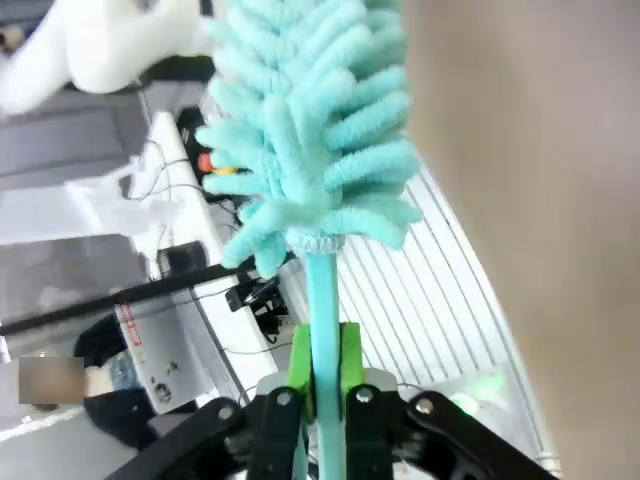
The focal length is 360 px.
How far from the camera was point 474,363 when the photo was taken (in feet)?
1.607

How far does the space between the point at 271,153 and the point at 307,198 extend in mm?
17

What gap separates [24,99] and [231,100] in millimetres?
651

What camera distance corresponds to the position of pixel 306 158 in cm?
9.4

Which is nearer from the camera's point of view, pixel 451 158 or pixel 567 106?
pixel 567 106

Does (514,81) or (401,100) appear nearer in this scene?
(401,100)

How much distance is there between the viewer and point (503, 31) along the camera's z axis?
250mm

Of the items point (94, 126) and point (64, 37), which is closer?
point (64, 37)

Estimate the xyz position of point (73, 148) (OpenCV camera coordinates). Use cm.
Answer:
(-240.9, -96.4, 286.8)

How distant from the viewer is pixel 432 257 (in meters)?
0.514

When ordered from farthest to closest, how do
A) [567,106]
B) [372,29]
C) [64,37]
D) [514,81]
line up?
[64,37], [514,81], [567,106], [372,29]

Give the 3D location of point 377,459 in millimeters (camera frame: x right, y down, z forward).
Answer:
(14, 51, 75)

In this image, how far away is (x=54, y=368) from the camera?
1.144m

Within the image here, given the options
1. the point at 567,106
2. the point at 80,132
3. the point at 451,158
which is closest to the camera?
the point at 567,106

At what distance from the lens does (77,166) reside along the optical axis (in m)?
2.871

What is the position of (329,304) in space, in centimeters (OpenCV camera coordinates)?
(0.3, 1.8, 11.2)

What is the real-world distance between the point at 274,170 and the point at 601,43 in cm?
29.3

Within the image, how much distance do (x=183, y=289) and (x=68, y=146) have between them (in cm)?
346.4

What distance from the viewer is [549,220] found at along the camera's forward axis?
0.267 m

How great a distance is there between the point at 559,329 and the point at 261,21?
331 mm

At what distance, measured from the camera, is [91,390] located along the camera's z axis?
1.302 meters

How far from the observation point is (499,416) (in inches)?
17.92

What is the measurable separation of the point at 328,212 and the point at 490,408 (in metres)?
0.511
